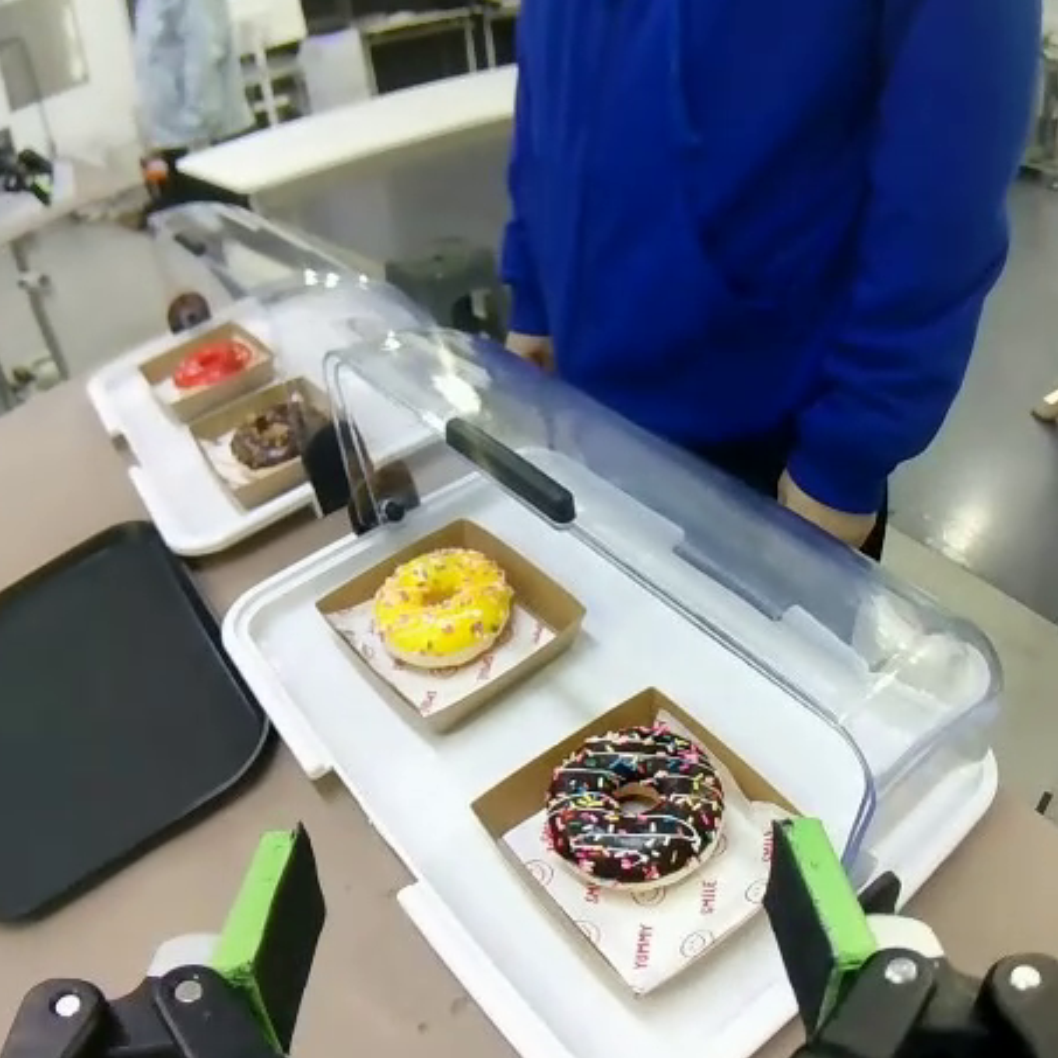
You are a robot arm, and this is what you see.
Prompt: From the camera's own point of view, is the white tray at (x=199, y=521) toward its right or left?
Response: left

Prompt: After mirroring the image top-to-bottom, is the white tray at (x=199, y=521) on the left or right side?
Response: left

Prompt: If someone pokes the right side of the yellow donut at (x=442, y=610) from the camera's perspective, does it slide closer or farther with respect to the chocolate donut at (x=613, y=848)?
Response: farther

